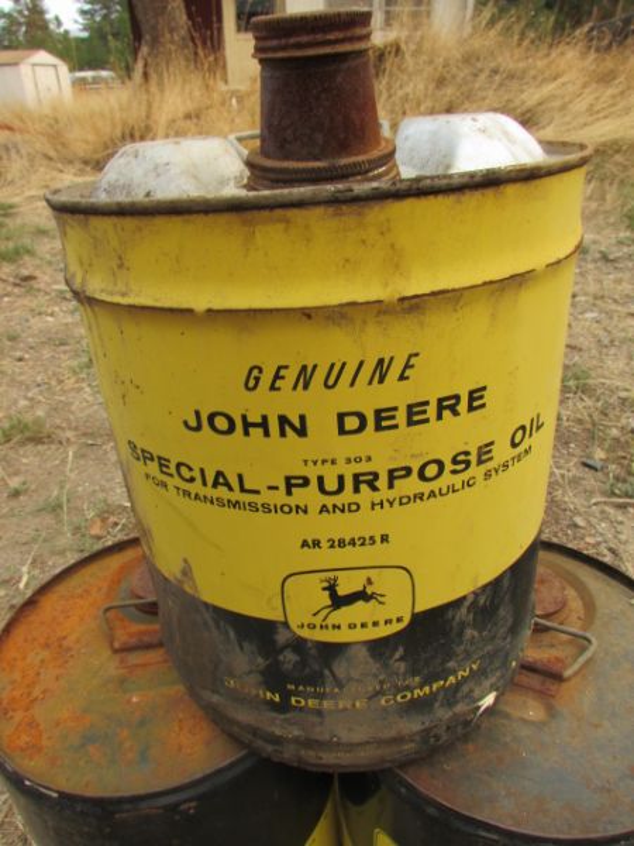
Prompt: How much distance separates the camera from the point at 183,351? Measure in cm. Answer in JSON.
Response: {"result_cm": 60.0}

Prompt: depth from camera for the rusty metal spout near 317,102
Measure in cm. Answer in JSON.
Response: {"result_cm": 61.1}

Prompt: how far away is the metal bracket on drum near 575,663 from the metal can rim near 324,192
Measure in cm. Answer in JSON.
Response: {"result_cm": 41.1}

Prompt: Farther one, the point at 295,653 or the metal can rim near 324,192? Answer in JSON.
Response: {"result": "point at 295,653"}

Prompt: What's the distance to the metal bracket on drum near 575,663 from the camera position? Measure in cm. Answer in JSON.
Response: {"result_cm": 78.9}

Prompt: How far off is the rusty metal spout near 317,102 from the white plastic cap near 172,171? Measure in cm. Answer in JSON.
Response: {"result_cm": 9.2}

